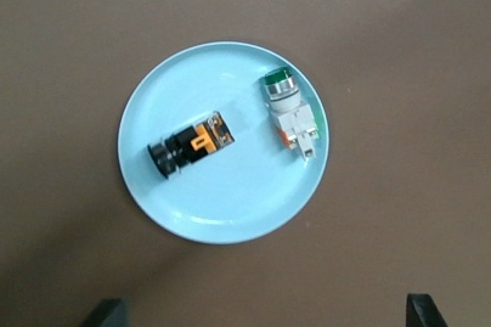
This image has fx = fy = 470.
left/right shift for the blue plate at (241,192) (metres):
0.046 to the left
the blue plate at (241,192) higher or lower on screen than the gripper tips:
higher
